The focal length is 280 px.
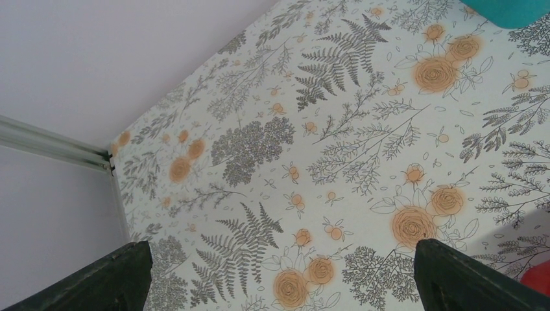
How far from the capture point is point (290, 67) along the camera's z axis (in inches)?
15.79

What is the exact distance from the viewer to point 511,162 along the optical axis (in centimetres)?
26.0

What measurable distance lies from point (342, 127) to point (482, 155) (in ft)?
0.469

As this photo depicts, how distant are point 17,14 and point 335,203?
0.423 meters

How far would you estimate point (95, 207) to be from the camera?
1.549ft

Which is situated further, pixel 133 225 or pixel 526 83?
pixel 133 225

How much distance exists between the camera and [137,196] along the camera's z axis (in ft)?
1.471

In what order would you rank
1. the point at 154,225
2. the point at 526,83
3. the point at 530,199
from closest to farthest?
1. the point at 530,199
2. the point at 526,83
3. the point at 154,225

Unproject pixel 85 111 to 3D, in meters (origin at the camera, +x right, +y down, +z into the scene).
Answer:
(-0.318, -0.073, 0.463)

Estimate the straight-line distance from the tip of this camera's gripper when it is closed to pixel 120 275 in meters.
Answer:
0.049

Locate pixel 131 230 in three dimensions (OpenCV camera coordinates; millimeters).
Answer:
(-223, 117, 432)

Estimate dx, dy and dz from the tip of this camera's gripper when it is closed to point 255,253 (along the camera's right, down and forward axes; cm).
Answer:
(-2.6, 8.5, 24.3)

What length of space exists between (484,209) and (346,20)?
28.6cm

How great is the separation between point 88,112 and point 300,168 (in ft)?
1.238

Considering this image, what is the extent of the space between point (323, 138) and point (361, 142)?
46 millimetres

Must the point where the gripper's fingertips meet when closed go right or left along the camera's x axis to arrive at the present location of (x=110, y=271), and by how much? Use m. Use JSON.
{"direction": "left", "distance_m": 0.046}

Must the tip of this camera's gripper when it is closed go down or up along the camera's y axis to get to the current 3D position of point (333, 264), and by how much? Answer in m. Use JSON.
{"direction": "down", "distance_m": 0.083}

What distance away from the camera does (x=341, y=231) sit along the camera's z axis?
12.00 inches

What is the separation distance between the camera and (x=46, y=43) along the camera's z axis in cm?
35.6

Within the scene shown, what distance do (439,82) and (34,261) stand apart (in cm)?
53.1

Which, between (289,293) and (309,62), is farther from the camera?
(309,62)

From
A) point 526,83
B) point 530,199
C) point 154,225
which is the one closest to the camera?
point 530,199

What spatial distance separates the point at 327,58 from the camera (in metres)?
0.379

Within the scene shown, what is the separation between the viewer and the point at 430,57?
321 mm

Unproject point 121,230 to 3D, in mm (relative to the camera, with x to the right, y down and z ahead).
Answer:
(-262, 129, 473)

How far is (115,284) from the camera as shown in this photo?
7.6cm

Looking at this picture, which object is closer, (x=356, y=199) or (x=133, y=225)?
(x=356, y=199)
